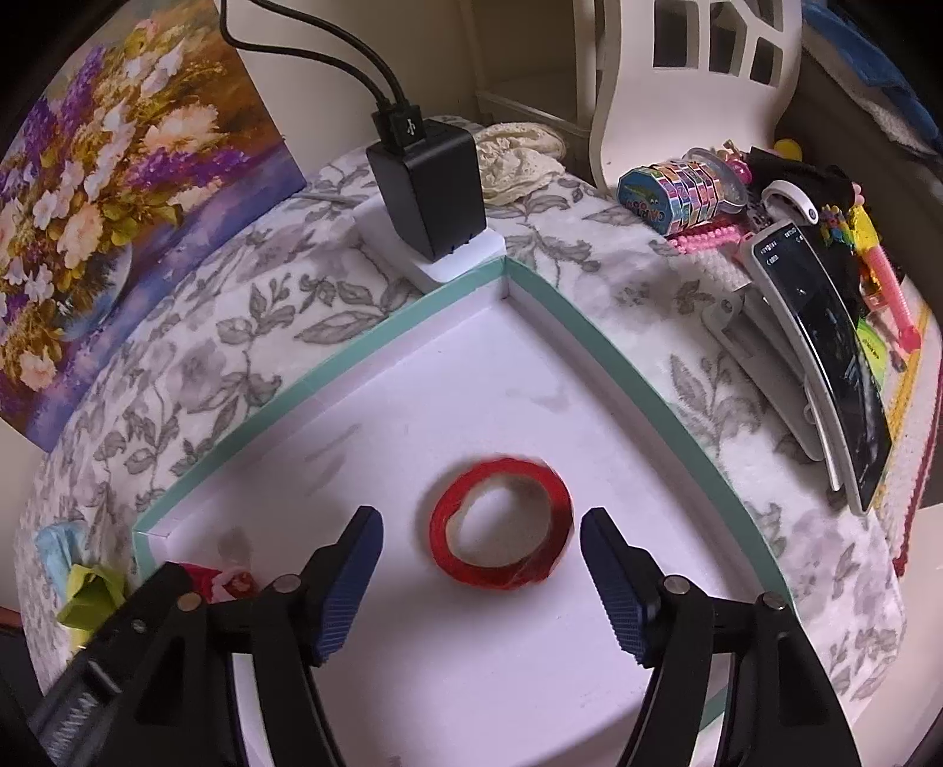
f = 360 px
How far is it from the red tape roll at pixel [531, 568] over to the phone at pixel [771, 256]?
roughly 18.4 centimetres
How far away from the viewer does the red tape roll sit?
It's roughly 13.8 centimetres from the lens.
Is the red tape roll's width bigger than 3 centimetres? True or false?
True.
